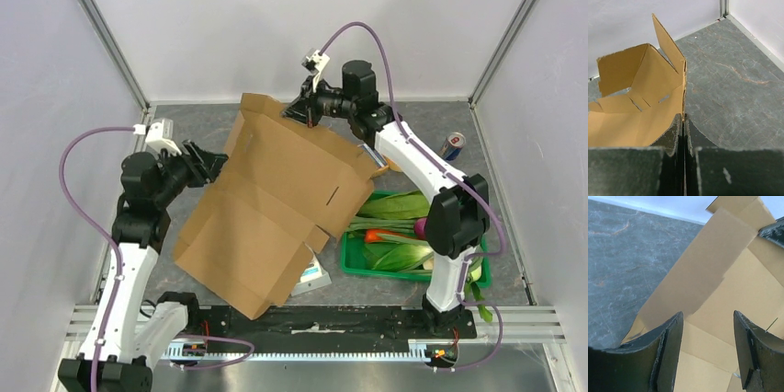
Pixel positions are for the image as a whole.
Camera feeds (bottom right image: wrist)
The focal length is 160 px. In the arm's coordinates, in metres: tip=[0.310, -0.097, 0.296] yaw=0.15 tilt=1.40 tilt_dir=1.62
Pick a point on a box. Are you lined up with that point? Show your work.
Box: pixel (740, 285)
Spot straight below the gripper: (648, 356)
Offset right in the image ≈ 0.111 m
Offset up in the image ≈ 0.107 m
Image right, in the arm's axes = (cos(yaw), sin(yaw)) = (cos(0.15), sin(0.15)) = (0.989, 0.149)
Image up, in the arm's axes = (-sin(yaw), cos(yaw)) = (-0.149, 0.989)
Move = offset right * image right + offset up * image up = 0.111 * (0.989, 0.149) + 0.107 * (-0.149, 0.989) = (0.094, 0.122) m
Target = tip + move = (0.310, -0.097) + (0.094, 0.122) = (0.404, 0.025) m
Distance to move = sqrt(0.094^2 + 0.122^2) = 0.154 m
Lined up (within 0.02 m)? 0.154 >= 0.02, so no
